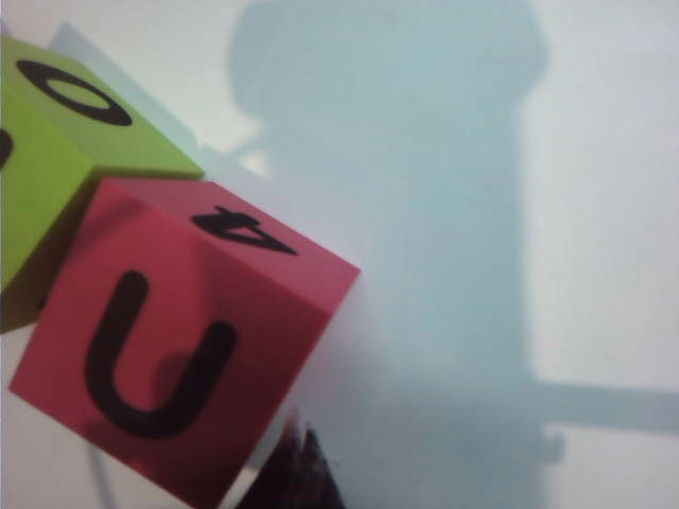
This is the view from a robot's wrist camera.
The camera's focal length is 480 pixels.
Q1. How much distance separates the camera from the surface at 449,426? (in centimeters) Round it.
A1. Seen from the camera, the surface at 449,426 lies at a depth of 14 centimeters.

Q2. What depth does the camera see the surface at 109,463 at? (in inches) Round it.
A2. In camera coordinates, the surface at 109,463 has a depth of 6 inches.

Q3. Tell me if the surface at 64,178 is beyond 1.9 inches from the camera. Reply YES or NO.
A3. YES

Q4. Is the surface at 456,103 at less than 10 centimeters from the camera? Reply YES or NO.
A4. NO

